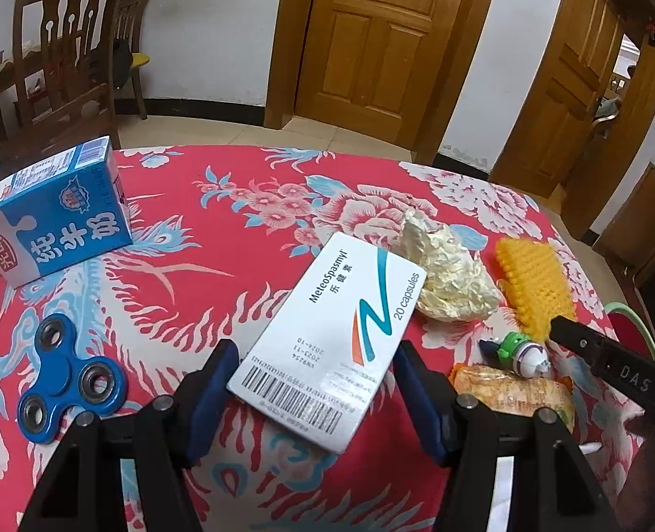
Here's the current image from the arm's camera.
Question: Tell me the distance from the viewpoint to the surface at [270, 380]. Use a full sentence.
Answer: The surface at [270, 380] appears at a camera distance of 9.8 centimeters.

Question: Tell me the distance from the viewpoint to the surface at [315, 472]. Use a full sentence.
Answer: The surface at [315, 472] appears at a camera distance of 10.0 centimeters.

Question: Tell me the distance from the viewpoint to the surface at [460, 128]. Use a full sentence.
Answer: The surface at [460, 128] appears at a camera distance of 133.1 centimeters.

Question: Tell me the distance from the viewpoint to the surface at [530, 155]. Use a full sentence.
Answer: The surface at [530, 155] appears at a camera distance of 157.5 centimeters.

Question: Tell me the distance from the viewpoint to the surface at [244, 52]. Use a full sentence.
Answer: The surface at [244, 52] appears at a camera distance of 122.4 centimeters.

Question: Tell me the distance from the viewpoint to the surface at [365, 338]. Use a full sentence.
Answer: The surface at [365, 338] appears at a camera distance of 10.9 centimeters.

